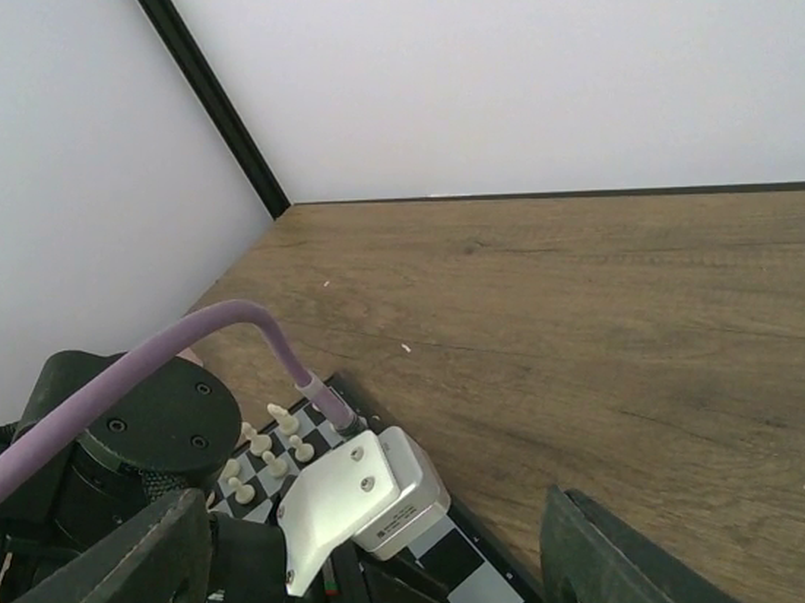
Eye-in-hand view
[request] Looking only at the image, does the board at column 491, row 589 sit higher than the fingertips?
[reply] Nope.
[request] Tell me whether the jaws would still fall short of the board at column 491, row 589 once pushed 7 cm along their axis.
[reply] yep
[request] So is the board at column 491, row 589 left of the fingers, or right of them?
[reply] That's right.
